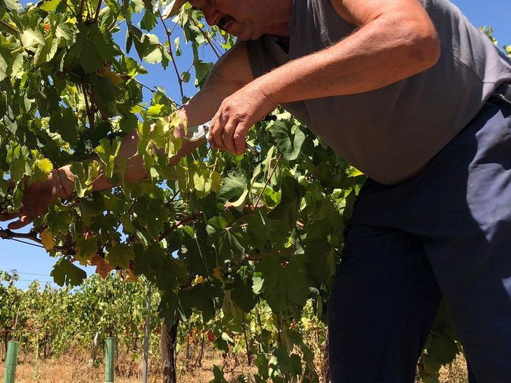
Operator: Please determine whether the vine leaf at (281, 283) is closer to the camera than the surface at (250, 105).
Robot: no
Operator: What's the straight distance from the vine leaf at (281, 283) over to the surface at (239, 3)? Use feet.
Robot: About 1.7 ft, straight-line.
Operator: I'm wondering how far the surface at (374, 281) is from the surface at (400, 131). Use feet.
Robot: Somewhere around 0.8 ft.
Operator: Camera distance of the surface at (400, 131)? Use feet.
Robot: It's about 3.8 ft away.
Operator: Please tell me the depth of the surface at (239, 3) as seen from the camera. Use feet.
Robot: 4.0 ft or so.
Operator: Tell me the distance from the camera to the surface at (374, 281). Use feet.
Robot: Around 4.0 ft.
